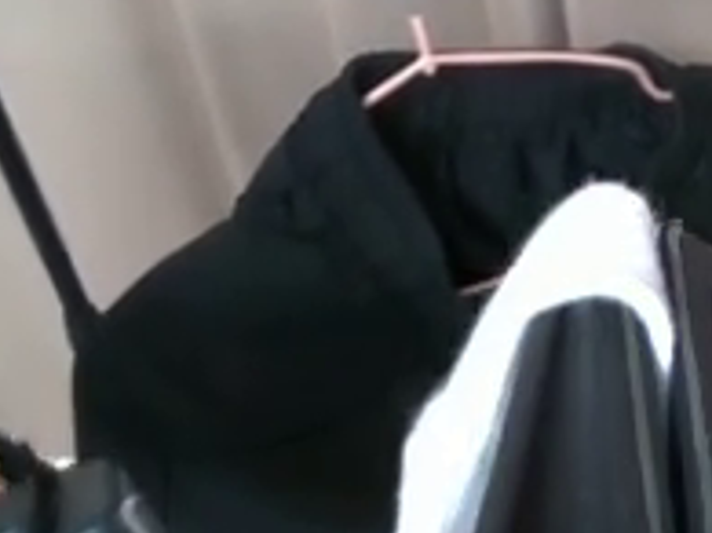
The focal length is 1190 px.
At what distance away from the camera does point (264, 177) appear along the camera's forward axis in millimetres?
646

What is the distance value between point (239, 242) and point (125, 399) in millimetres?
104

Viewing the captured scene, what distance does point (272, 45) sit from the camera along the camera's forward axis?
1027 millimetres

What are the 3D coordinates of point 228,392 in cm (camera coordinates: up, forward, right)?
(-6.7, 63.7, -6.4)

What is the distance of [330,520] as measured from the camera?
2.124 feet

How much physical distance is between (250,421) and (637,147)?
26.5 cm

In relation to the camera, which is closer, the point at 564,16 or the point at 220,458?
the point at 220,458

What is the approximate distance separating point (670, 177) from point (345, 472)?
0.245 meters

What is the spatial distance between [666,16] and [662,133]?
16.2cm

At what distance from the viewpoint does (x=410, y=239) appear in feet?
2.012

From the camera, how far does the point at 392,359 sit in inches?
24.38

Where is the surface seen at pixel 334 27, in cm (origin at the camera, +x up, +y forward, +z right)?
(19.1, 96.6, -1.2)

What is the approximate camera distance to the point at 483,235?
689mm

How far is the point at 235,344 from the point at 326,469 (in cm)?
8.2

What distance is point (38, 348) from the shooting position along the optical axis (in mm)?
1705

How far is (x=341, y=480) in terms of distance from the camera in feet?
2.094

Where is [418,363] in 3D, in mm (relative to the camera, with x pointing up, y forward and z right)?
(-51, 622, 35)

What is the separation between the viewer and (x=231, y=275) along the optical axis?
24.97 inches

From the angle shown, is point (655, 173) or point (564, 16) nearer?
point (655, 173)

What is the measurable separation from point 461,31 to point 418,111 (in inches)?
9.86
